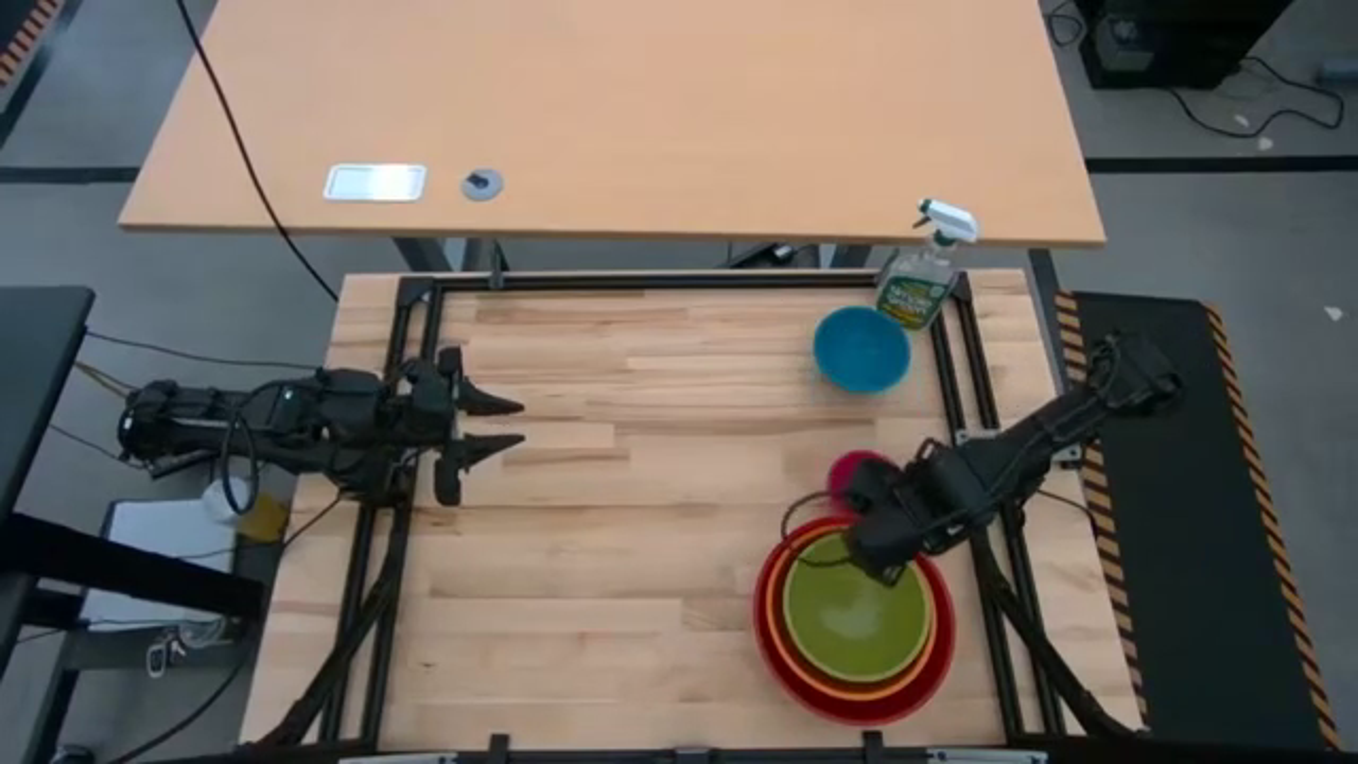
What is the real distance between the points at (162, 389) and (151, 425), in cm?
4.6
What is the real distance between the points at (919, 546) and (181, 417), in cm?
81.3
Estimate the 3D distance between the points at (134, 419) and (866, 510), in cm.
83.8
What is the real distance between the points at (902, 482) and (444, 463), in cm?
48.4
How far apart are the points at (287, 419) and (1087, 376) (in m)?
0.814
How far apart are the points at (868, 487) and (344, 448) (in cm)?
59.3
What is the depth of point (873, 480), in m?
0.778
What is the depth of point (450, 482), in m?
0.731
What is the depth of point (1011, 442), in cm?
63.0
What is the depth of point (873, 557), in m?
0.666
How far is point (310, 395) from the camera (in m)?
0.676
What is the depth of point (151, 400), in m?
0.768
